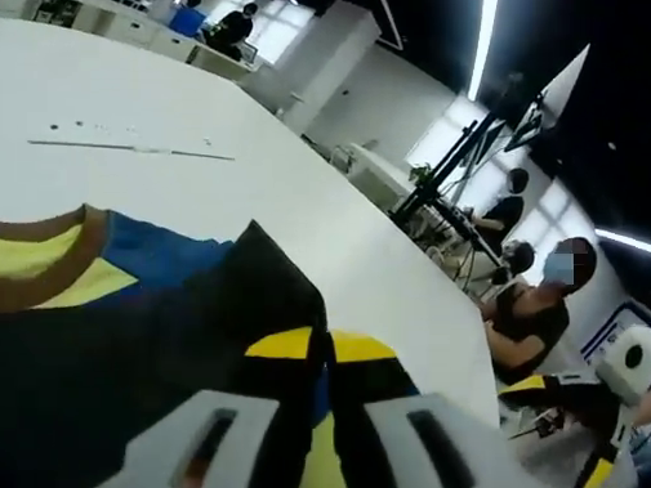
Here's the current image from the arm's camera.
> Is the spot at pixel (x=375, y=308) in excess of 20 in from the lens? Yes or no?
No.
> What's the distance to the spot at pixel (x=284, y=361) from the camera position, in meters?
Depth: 0.09 m.
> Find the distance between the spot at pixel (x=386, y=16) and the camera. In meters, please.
The camera is 2.98 m from the spot at pixel (x=386, y=16).
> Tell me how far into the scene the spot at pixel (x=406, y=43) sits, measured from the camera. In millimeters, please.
Maybe 3516 mm.
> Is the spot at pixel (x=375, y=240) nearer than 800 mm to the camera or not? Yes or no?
Yes.
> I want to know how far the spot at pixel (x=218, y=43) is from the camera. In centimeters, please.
I'd say 190 cm.
